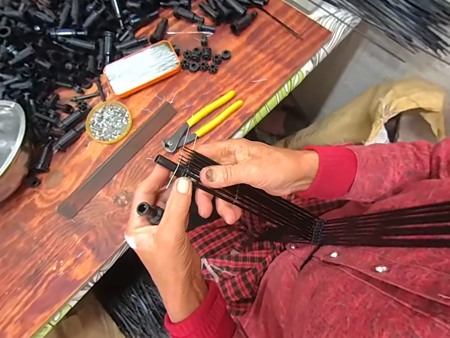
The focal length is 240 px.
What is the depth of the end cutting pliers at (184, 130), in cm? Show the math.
Edges: (163, 148), (235, 94)
Actual size across the line of sight ≈ 16.6 cm
Size in the image = √((235 − 163)² + (148 − 94)²) = 90 px
Distance = focal length × actual size / size in the image = 240 × 16.6 / 90 = 44.3 cm
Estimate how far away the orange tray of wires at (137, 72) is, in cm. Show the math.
Edges: (108, 83), (175, 52)
Actual size across the line of sight ≈ 14.7 cm
Size in the image = √((175 − 108)² + (83 − 52)²) = 74 px
Distance = focal length × actual size / size in the image = 240 × 14.7 / 74 = 47.7 cm
